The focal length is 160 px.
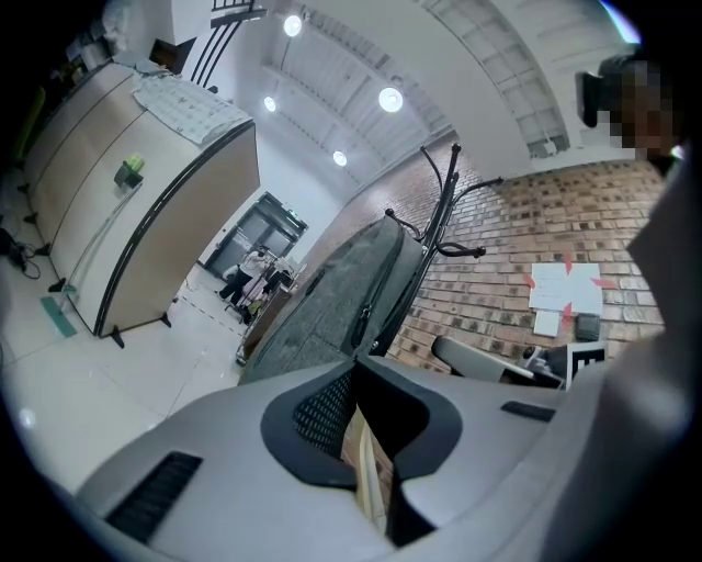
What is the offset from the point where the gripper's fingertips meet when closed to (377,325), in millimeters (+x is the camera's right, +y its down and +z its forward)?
(18, -5, 60)

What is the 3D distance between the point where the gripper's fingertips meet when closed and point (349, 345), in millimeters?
42

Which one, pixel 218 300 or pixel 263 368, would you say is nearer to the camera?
pixel 263 368

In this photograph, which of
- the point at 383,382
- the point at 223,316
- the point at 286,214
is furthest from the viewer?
the point at 286,214

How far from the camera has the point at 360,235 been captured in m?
0.247

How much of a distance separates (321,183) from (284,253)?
2.538m

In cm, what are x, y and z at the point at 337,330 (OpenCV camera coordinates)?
(-1.6, 4.9, 15.4)

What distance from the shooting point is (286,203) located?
4502 millimetres

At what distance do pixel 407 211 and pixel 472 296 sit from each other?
4.327ft

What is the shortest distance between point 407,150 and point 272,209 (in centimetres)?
400.2

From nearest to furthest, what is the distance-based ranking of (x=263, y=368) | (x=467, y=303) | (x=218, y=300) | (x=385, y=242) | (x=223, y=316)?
(x=263, y=368), (x=385, y=242), (x=467, y=303), (x=223, y=316), (x=218, y=300)

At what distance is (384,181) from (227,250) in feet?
14.697

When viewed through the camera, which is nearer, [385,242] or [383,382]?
[383,382]

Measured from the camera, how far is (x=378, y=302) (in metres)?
0.177

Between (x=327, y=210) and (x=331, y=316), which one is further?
(x=327, y=210)

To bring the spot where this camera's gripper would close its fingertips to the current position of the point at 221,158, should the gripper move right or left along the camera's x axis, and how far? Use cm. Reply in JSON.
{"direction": "left", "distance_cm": 86.9}

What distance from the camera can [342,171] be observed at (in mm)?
4929

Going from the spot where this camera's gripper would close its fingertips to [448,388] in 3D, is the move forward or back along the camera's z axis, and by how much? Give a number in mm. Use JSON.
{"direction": "back", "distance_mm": 50}

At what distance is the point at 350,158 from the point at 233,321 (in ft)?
17.212

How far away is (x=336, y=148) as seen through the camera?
4.297 metres

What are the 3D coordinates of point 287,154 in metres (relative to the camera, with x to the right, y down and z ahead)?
(-2.027, -3.880, 4.203)

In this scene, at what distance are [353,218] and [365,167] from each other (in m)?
2.430

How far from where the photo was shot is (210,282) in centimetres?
330.2

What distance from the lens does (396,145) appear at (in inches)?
135.25

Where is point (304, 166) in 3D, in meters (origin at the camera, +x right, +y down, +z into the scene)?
(-1.550, -3.577, 4.515)

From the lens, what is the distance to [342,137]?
12.754 feet

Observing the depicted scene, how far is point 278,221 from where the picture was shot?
4.492 meters
